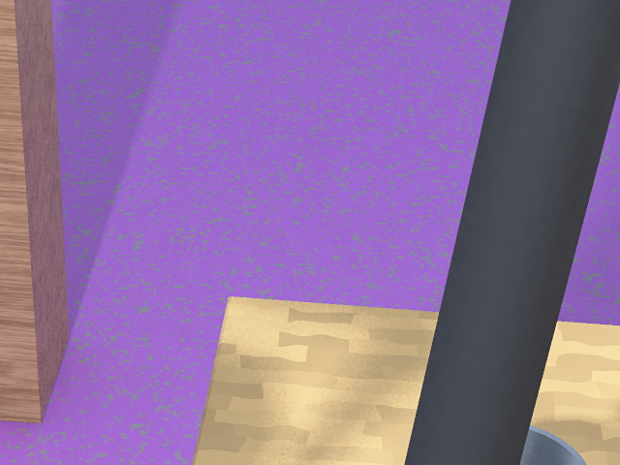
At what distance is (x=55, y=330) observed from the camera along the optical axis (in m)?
2.59

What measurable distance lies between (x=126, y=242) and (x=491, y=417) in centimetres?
220.8

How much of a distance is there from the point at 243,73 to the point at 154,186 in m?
0.36

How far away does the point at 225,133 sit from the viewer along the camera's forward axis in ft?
10.27

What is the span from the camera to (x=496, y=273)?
2.187 ft

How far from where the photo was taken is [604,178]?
3047 mm

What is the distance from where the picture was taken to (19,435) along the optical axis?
2519 mm

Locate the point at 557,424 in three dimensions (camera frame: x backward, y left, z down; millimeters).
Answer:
(-1101, -134, 104)

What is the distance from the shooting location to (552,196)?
65.1 centimetres

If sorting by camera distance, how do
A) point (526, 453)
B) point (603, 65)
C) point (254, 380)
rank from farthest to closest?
point (254, 380) → point (526, 453) → point (603, 65)

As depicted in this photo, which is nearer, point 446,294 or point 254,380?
point 446,294

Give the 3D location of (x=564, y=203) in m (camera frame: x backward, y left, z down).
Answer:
(-0.655, -0.082, -0.009)

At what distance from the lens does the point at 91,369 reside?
2.63 m

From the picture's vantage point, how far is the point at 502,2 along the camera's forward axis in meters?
3.51

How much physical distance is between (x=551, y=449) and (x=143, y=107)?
231.2 centimetres

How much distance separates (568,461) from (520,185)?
29.7 centimetres

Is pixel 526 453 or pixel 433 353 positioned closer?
pixel 433 353

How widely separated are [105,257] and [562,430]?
179.9 cm

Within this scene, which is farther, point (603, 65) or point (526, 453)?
point (526, 453)

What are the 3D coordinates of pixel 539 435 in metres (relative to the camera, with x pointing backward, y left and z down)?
(-0.927, -0.104, 0.093)

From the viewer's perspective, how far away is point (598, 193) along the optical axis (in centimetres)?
301.3

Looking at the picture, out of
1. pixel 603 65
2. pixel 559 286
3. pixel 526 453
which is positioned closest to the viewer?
pixel 603 65
